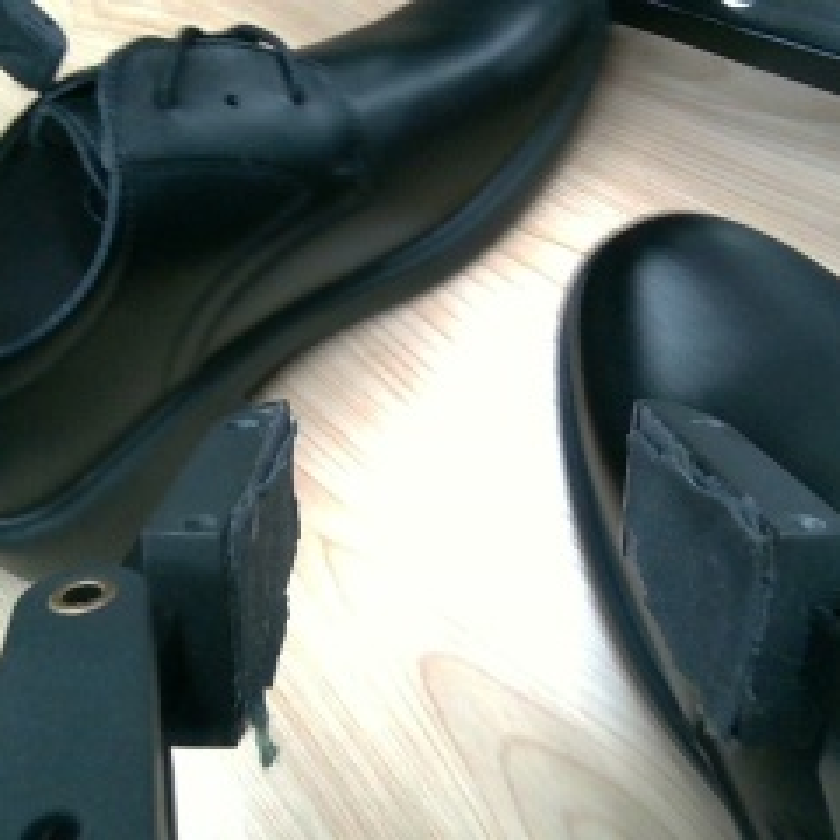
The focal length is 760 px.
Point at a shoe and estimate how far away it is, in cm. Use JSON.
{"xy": [239, 187], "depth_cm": 19.6}
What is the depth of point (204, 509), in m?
0.076
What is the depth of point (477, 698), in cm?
19.3
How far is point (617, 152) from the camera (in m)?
0.274
